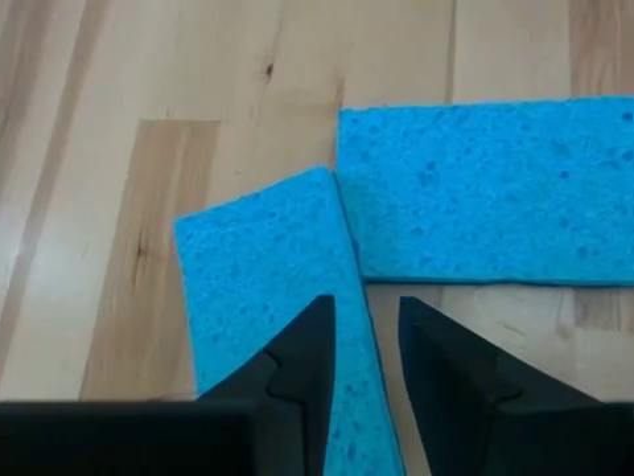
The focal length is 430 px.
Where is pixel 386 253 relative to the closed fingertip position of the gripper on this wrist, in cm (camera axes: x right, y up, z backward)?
(1.1, 1.4, -3.7)

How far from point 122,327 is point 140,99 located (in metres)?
0.098

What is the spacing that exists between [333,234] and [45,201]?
13.0cm

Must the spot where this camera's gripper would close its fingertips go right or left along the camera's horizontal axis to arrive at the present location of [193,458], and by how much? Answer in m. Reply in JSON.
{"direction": "left", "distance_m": 0.023}

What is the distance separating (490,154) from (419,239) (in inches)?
1.52

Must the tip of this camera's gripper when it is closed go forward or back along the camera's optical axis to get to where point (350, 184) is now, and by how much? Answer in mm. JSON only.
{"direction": "forward", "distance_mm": 45}

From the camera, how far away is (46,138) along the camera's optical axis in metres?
0.195

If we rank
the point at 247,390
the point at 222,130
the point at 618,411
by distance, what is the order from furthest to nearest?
1. the point at 222,130
2. the point at 247,390
3. the point at 618,411

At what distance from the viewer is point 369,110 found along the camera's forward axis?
0.159m

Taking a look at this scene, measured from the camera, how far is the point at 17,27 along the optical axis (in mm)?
214

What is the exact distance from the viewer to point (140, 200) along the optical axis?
0.586 feet

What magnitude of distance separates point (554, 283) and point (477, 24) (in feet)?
0.348

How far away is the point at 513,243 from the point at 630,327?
0.047m

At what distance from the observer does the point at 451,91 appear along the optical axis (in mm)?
166

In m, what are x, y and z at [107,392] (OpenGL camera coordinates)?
(-0.078, -0.058, -0.162)

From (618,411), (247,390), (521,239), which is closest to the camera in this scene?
(618,411)

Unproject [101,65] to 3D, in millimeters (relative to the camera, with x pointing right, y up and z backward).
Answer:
(-99, 79, -199)

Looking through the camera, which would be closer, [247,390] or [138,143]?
[247,390]

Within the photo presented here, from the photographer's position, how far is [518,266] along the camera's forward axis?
0.138 m

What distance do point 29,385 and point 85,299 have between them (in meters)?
0.039

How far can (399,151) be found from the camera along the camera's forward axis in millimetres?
153

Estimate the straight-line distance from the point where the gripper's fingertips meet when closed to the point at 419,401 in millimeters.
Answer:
26

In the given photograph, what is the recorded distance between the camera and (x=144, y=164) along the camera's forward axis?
0.598 feet

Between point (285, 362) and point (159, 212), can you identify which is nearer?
point (285, 362)

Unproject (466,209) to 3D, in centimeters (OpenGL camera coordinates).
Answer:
(5.0, 1.0, -14.4)

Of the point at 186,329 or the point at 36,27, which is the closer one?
the point at 186,329

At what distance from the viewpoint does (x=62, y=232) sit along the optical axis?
182mm
